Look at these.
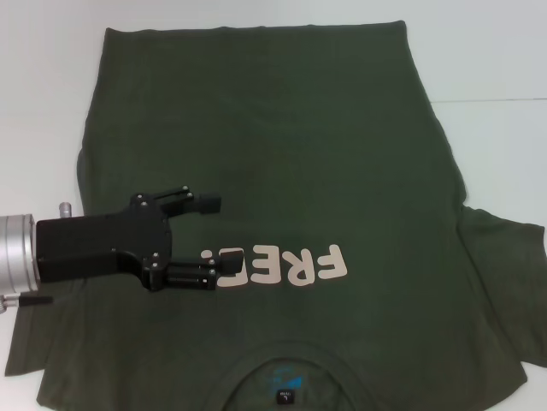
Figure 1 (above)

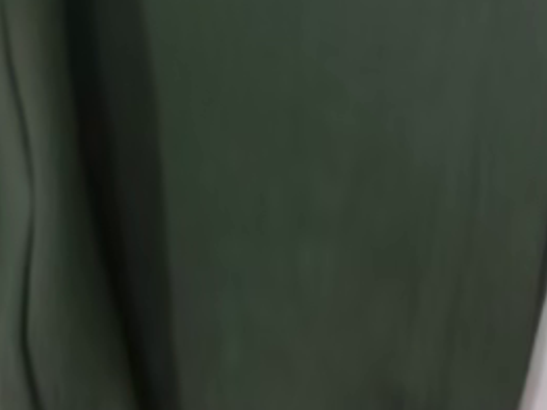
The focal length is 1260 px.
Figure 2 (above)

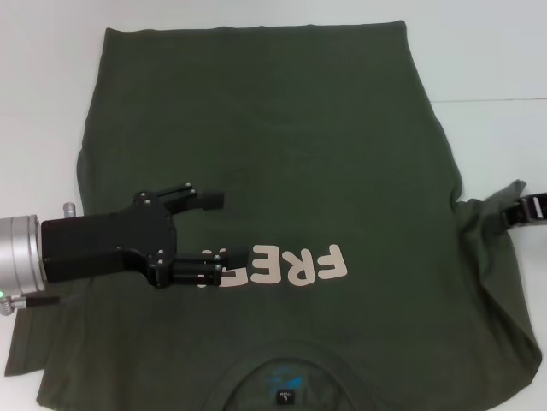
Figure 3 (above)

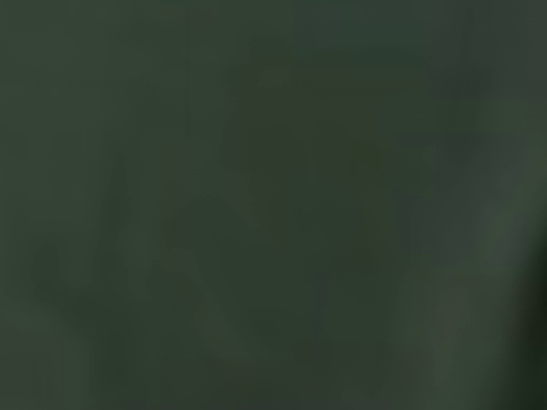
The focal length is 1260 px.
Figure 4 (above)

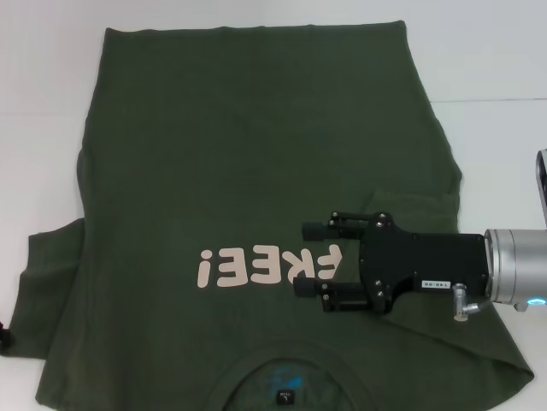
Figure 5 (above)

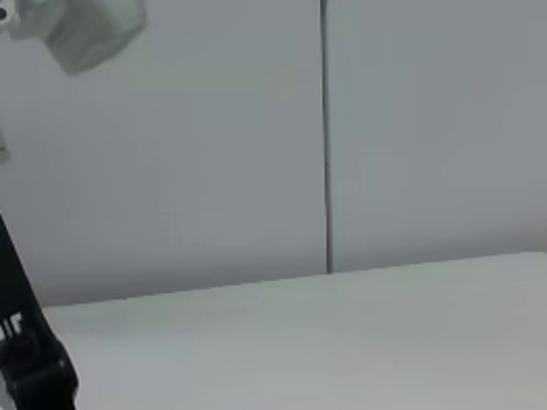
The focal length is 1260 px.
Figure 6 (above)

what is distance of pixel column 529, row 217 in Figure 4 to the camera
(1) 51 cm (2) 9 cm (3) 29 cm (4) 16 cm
(3) 29 cm
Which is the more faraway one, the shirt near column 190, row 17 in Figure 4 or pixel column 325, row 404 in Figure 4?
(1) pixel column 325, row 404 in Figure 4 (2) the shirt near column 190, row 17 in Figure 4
(2) the shirt near column 190, row 17 in Figure 4
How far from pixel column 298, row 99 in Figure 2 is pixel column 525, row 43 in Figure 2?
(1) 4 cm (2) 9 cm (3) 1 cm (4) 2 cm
(1) 4 cm
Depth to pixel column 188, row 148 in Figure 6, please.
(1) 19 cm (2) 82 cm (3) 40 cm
(2) 82 cm
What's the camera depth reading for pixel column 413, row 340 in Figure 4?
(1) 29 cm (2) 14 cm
(1) 29 cm
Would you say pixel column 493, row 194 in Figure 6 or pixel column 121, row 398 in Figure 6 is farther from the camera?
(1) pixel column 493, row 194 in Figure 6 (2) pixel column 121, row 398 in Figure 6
(1) pixel column 493, row 194 in Figure 6
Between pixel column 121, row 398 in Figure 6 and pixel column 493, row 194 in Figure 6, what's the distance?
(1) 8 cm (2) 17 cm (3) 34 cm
(3) 34 cm
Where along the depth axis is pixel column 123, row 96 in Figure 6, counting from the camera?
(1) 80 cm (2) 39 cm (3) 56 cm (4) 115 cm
(1) 80 cm
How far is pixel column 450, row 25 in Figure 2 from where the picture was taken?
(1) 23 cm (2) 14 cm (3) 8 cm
(1) 23 cm
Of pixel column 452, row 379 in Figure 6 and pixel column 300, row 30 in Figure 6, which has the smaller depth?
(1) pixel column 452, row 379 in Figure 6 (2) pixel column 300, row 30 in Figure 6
(1) pixel column 452, row 379 in Figure 6
